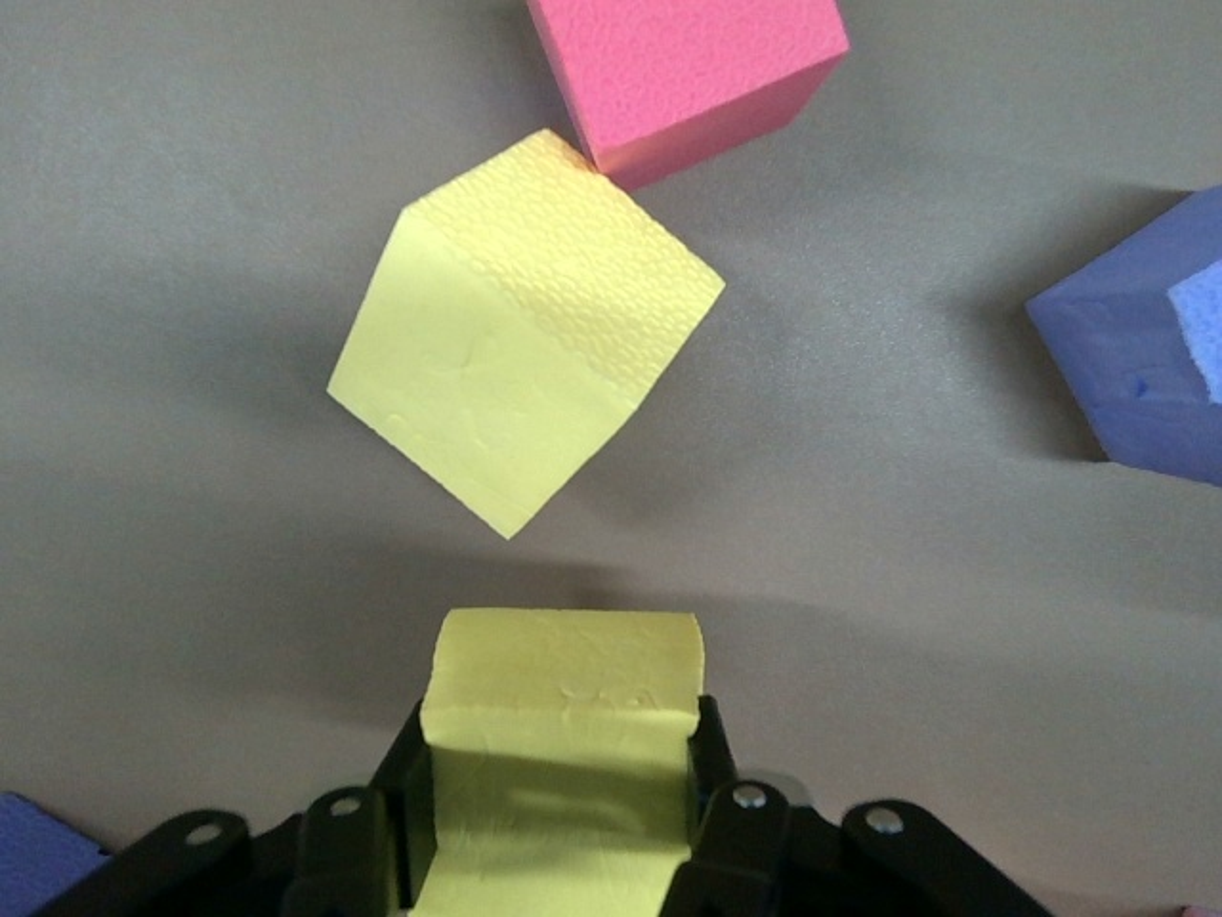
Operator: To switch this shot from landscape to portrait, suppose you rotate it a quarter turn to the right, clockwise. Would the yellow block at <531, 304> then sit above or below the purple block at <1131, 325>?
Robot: above
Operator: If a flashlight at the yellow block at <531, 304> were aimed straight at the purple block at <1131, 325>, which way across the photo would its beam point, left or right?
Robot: right
